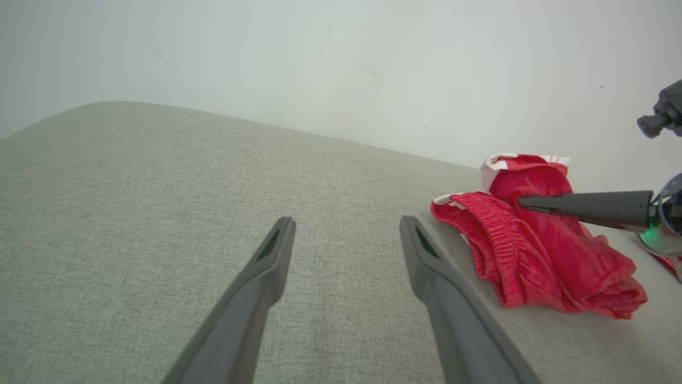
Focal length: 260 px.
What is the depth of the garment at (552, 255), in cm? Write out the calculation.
True span ≈ 13.7 cm
Edge pixels: (483, 163), (593, 311)
Span in the image = sqrt((593 - 483)^2 + (311 - 163)^2) = 184 px
Distance from the camera = focal length * true span / span in the image = 260 * 13.7 / 184 = 19.4 cm
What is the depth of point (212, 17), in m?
0.471
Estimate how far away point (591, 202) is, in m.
0.173
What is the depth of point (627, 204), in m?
0.158
